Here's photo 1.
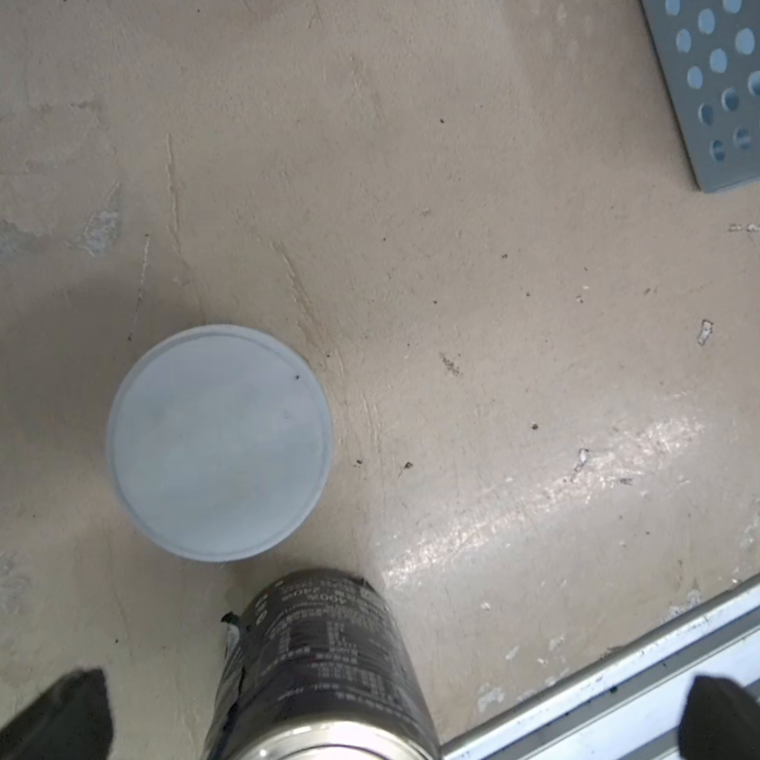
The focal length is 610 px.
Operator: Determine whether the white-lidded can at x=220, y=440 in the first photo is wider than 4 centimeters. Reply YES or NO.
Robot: YES
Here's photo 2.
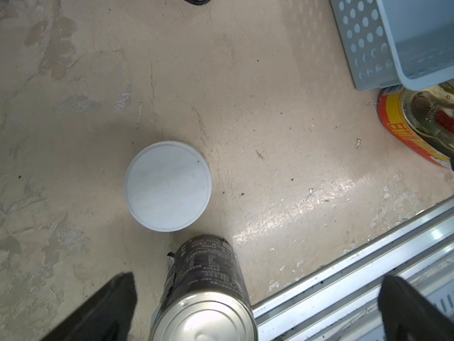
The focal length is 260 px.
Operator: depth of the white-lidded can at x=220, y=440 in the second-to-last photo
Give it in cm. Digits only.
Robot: 17.7
